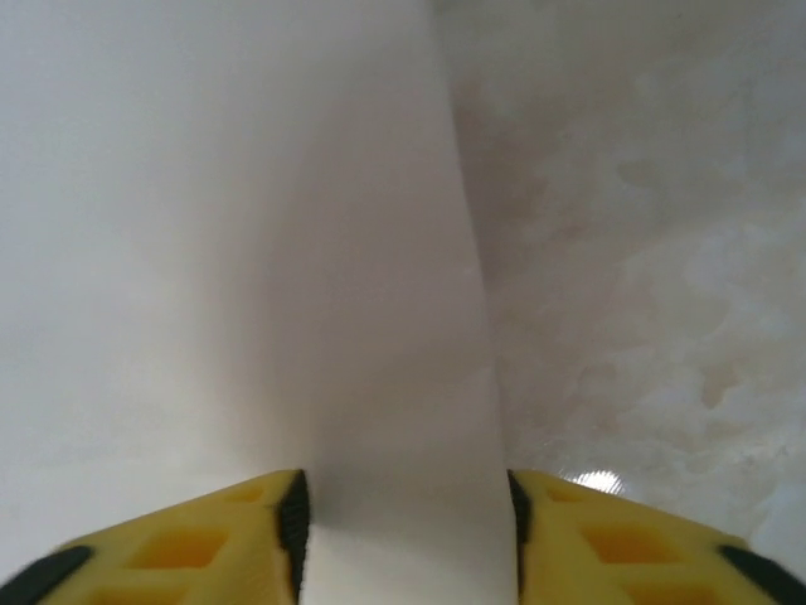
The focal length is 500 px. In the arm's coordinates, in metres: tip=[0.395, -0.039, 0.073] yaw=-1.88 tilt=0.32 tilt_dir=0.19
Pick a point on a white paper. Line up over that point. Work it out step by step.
White paper: pixel (378, 315)
Spot straight below the gripper: (435, 386)
Error right in the image: about -0.017 m
Error up in the image: about 0.023 m
Image right, in the arm's axes = (cos(yaw), sin(yaw)) = (cos(-1.88), sin(-1.88)) = (-0.304, -0.953)
Image up, in the arm's axes = (-sin(yaw), cos(yaw)) = (0.953, -0.304)
Move = error right * image right + error up * image up = -0.017 * (-0.304, -0.953) + 0.023 * (0.953, -0.304) = (0.027, 0.009) m
Goal = tip + move = (0.395, -0.039) + (0.027, 0.009) = (0.422, -0.030) m
Distance to move = sqrt(0.027^2 + 0.009^2) = 0.028 m
Lined up before moving (within 0.02 m)? 0.028 >= 0.02, so no
